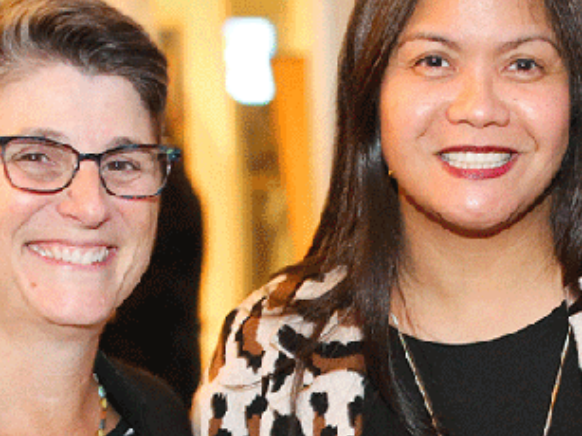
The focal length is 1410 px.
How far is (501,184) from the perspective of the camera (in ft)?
6.56

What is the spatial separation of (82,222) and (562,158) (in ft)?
2.32

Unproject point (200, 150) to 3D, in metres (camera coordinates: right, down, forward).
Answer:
(-0.49, -0.37, 7.90)

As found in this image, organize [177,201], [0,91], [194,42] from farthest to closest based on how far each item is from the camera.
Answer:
[194,42], [177,201], [0,91]

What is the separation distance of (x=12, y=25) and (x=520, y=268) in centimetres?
81

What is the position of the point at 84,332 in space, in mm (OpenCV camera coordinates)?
(-273, 154, 1946)

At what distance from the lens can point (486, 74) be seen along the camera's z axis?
200cm

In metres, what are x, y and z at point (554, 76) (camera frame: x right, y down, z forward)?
(0.38, -0.21, 2.03)

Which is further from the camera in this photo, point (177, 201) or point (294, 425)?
point (177, 201)

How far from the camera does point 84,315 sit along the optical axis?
188 centimetres

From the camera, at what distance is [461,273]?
2144mm

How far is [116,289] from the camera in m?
1.92

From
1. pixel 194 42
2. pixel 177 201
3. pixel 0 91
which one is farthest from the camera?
pixel 194 42

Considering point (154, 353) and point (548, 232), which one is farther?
point (154, 353)

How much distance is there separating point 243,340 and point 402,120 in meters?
0.43

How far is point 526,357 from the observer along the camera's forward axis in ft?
6.78

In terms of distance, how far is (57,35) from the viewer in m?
1.86

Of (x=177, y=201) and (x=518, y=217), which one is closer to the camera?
(x=518, y=217)

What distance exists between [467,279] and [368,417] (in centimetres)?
26

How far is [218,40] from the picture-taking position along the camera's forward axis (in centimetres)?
790

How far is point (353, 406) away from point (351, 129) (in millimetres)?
431

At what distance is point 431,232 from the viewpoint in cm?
218

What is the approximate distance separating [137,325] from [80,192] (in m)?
2.23
